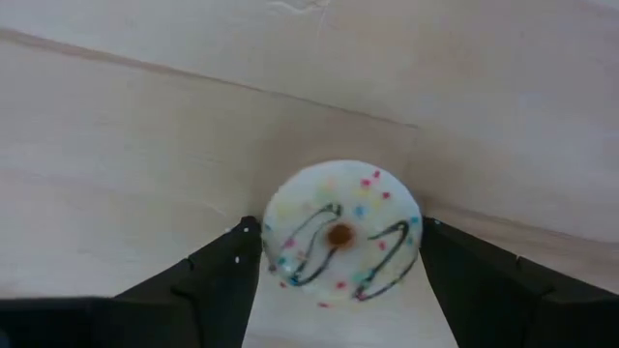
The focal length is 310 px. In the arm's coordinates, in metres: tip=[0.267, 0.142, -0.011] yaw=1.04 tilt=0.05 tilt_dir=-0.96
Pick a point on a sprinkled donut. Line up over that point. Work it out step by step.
Sprinkled donut: at (340, 235)
Where the gripper would land: (338, 230)
Offset right in the picture ≈ -0.001 m
Offset up in the picture ≈ 0.008 m
Picture right, in the arm's axes = (cos(yaw), sin(yaw)) = (cos(1.04), sin(1.04)) = (0.506, 0.862)
Picture up, in the arm's axes = (-sin(yaw), cos(yaw)) = (-0.862, 0.506)
Move = offset right · picture right + offset up · picture up = -0.001 · (0.506, 0.862) + 0.008 · (-0.862, 0.506) = (-0.007, 0.003) m
Target = tip + move = (0.267, 0.142) + (-0.007, 0.003) = (0.260, 0.145) m
Length of the move = √((-0.007)² + 0.003²) = 0.008 m
Lined up before moving (within 0.02 m)? 0.008 < 0.02, so yes
